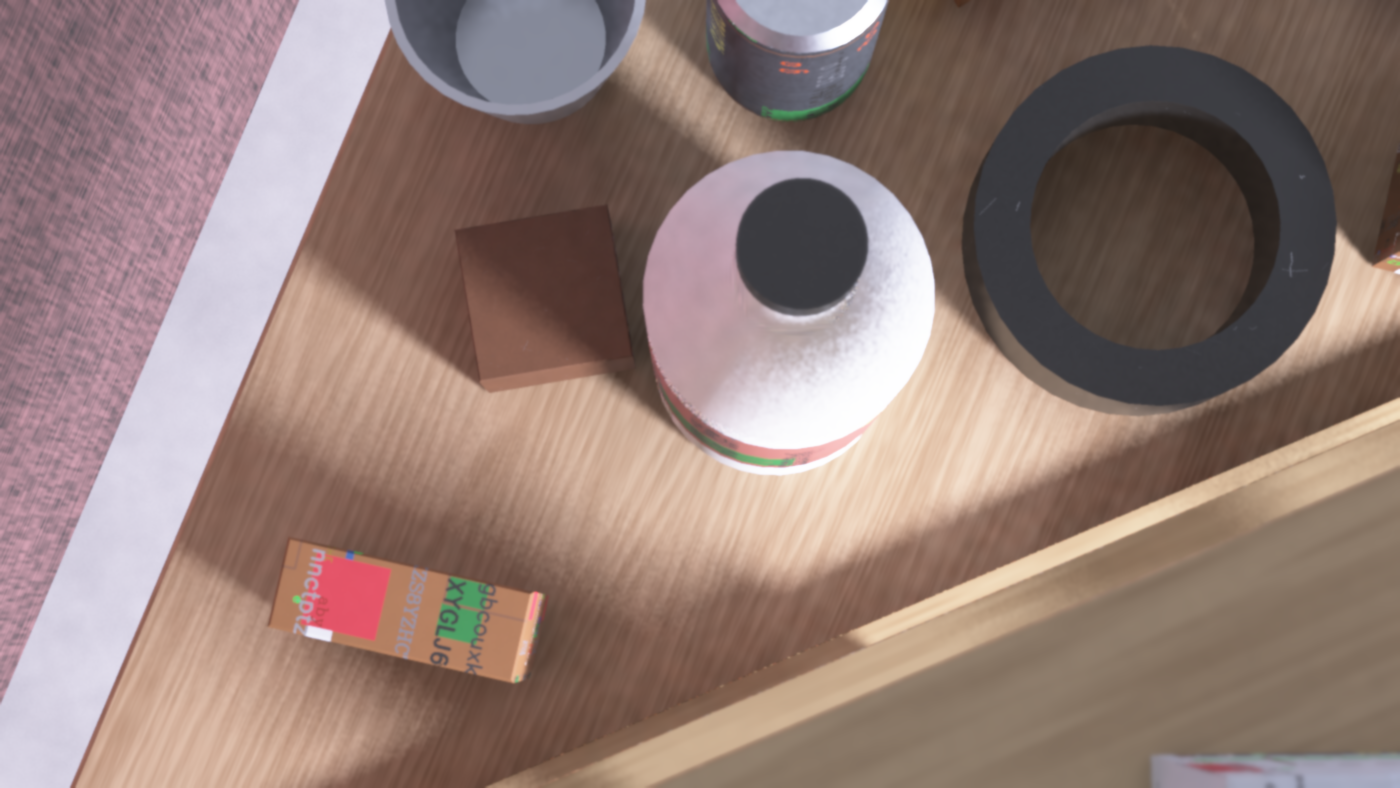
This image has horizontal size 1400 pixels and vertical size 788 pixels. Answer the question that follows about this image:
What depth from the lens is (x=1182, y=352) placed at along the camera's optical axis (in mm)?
998

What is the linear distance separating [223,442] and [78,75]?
0.542m

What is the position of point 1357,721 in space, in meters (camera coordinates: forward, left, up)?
(0.489, -0.097, -0.048)

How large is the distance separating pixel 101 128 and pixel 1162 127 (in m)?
0.729

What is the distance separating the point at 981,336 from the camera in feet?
3.433

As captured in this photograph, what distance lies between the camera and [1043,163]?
1.002 metres

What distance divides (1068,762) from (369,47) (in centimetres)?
154.0

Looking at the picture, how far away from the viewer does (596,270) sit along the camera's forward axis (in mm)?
1000

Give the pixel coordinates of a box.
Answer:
[407,611]

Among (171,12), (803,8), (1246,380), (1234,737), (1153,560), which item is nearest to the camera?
(1234,737)

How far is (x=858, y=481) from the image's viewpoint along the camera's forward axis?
1043 millimetres

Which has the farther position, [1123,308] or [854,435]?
[1123,308]

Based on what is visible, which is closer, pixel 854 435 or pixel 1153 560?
pixel 1153 560

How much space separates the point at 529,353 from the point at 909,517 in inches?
5.34

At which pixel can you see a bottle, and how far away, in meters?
(785, 309), 0.749 meters

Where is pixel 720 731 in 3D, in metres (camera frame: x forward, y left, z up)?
(0.757, -0.005, -0.077)

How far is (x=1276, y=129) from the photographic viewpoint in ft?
3.289

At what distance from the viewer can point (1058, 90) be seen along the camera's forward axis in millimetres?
1003

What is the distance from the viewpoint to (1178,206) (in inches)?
41.31
